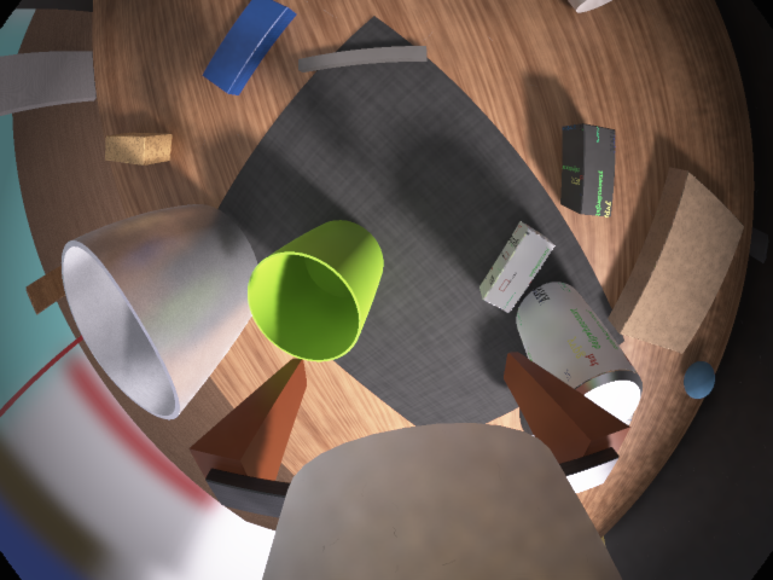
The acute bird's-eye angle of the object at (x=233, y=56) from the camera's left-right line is 49 deg.
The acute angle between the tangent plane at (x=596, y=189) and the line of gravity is 90 deg.
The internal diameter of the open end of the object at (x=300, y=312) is 75 mm.
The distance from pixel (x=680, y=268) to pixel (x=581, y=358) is 163 mm.
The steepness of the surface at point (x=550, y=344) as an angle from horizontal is 90 deg.
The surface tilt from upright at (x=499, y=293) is 90 deg.
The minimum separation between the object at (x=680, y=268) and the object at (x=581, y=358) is 37 mm.
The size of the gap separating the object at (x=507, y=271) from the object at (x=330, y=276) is 82 mm.
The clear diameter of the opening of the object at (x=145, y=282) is 160 mm.
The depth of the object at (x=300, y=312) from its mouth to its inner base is 85 mm.
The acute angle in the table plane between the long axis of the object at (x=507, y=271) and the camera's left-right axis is 66 deg.
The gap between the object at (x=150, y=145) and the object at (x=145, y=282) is 52 mm.
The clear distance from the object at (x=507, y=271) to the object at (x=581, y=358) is 14 mm.
